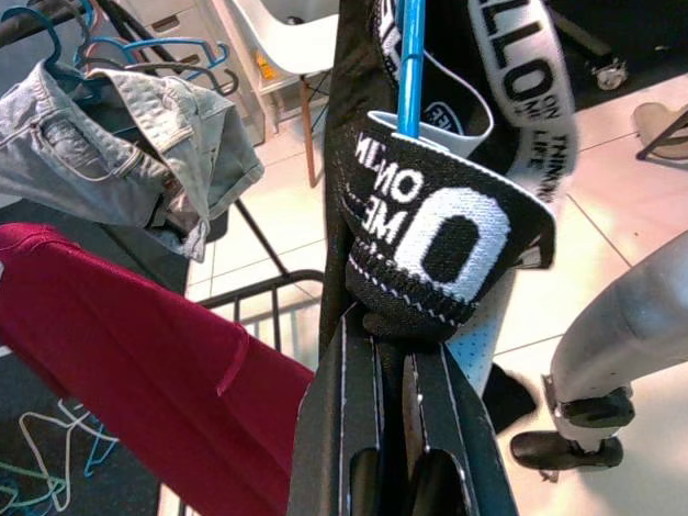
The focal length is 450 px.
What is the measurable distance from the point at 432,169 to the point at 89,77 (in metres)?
0.63

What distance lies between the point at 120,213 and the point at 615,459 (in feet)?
2.78

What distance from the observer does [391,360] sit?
80mm

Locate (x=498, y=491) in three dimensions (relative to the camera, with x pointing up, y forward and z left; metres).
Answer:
(-0.033, 0.062, -0.022)

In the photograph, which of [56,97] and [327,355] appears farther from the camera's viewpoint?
[56,97]

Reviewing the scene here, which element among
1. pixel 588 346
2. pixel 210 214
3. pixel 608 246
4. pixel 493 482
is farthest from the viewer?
pixel 608 246

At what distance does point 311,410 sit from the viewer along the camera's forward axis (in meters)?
0.07

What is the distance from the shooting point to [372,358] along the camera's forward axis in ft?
0.26

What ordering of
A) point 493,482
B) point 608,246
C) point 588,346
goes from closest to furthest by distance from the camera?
point 493,482
point 588,346
point 608,246

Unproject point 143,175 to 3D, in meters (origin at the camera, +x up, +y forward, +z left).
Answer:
(0.105, 0.567, 0.254)

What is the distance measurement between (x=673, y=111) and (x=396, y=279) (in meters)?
1.55

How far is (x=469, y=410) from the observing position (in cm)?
7.2

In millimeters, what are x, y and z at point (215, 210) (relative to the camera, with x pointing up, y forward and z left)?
(75, 700, 201)

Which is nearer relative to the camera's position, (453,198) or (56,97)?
(453,198)

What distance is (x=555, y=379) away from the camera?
0.57 m

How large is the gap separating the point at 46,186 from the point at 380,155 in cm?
60.6

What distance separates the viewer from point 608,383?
49.0 centimetres

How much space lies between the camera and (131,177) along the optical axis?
56.3 cm

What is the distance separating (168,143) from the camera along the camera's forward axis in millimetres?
569

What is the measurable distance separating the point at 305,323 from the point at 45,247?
0.82 m

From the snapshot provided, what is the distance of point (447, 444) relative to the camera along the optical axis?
65 mm

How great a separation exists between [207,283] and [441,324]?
52.92 inches

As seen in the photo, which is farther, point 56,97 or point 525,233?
point 56,97
